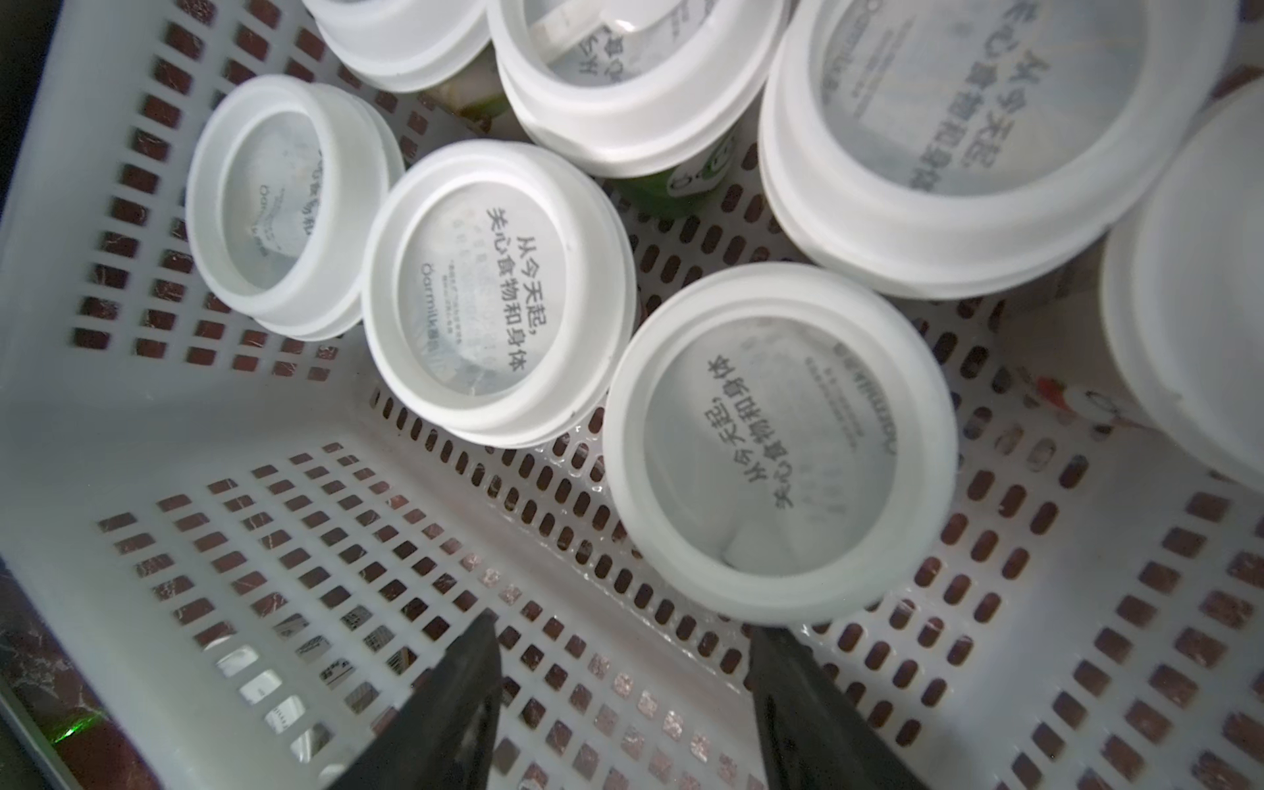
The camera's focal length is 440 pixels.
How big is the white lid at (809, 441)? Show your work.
True size ~ 6.5 cm
Edge pixels: (605, 452), (956, 434)
Size in pixels = sqrt((956 - 605)**2 + (452 - 434)**2) = 351 px
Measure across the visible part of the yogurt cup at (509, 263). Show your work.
True size ~ 6.5 cm
Edge pixels: (437, 423), (558, 156)
Size in pixels = sqrt((558 - 437)**2 + (423 - 156)**2) = 293 px
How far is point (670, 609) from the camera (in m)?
0.172
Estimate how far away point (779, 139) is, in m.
0.088
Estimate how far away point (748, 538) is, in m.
0.093
